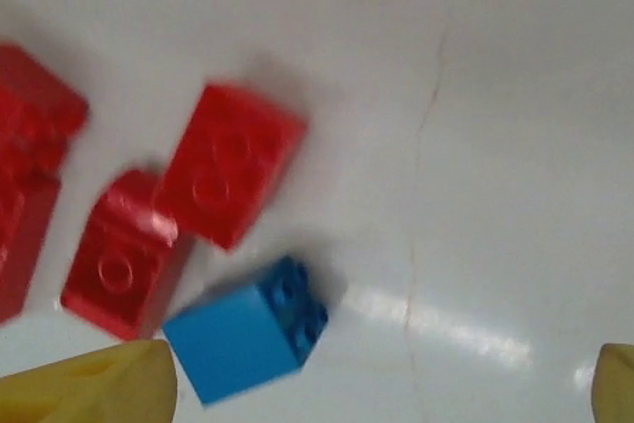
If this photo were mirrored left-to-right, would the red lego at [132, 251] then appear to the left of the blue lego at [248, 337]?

no

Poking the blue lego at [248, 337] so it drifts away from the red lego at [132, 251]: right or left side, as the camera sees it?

left

